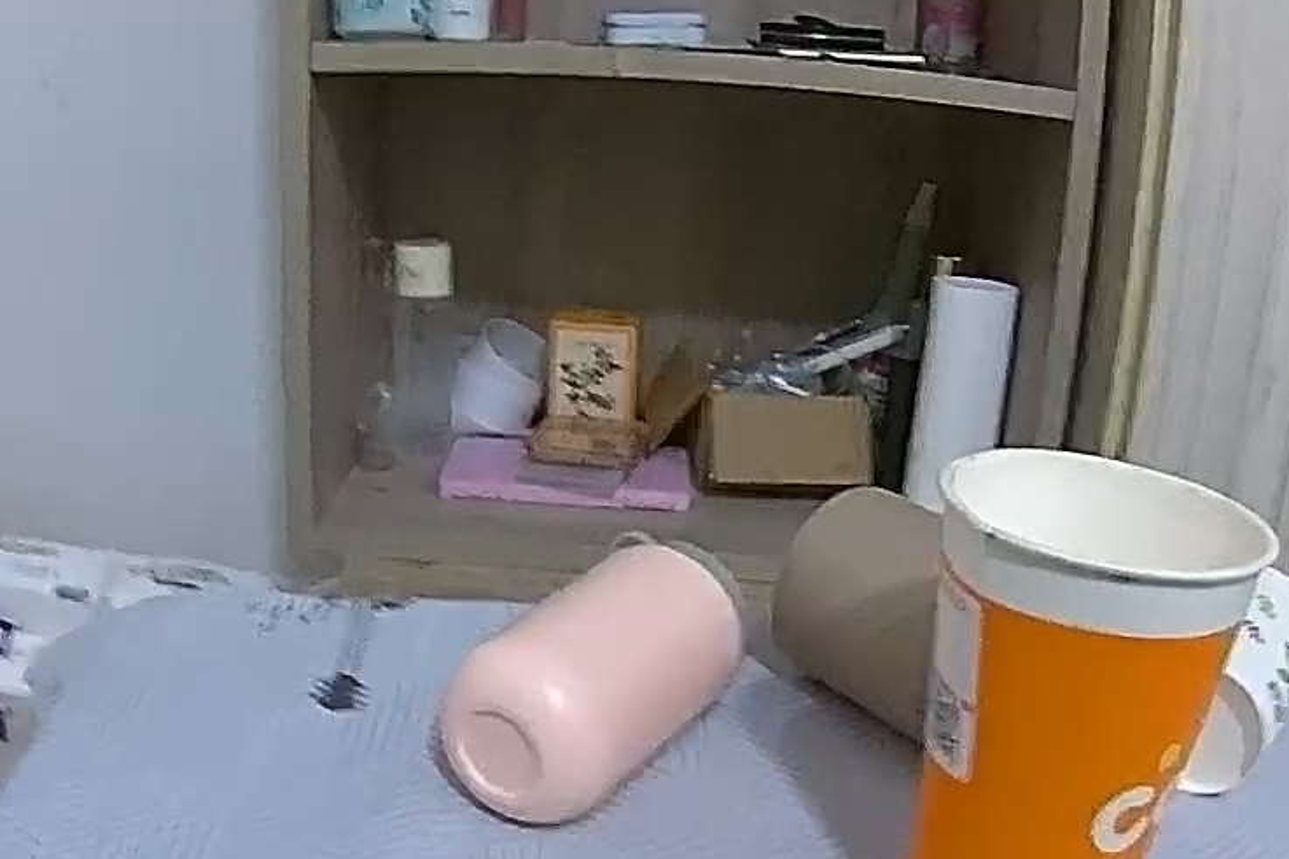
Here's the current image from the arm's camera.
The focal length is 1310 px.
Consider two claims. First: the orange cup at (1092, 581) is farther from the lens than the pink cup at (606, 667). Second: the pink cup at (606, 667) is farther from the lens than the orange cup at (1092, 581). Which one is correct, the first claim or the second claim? the second claim
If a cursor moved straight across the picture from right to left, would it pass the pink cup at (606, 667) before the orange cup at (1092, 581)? no
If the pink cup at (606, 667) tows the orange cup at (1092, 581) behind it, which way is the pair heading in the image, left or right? left
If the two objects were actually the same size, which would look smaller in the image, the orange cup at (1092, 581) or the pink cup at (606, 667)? the pink cup
